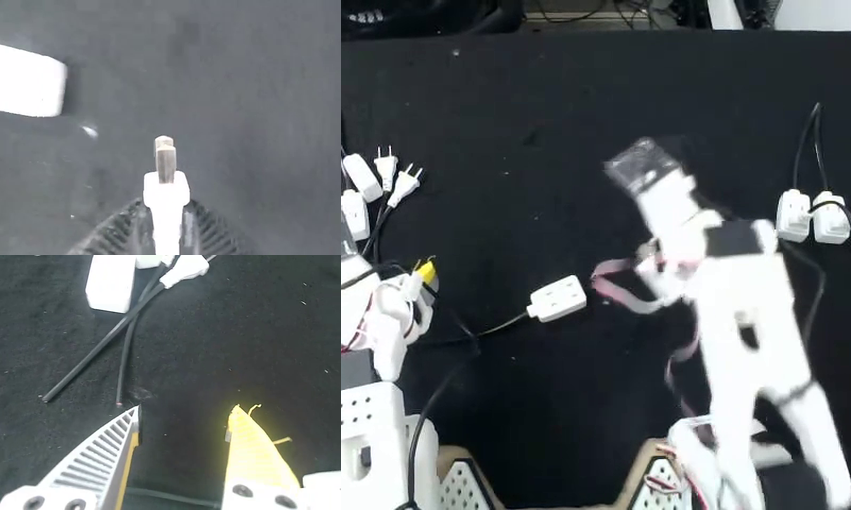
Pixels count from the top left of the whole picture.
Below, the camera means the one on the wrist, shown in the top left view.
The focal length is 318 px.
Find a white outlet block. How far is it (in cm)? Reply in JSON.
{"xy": [10, 87], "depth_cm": 15.3}
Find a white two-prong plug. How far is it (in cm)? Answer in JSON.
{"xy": [165, 204], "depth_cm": 11.8}
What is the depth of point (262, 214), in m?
0.20
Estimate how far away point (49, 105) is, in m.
0.16
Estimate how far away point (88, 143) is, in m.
0.18
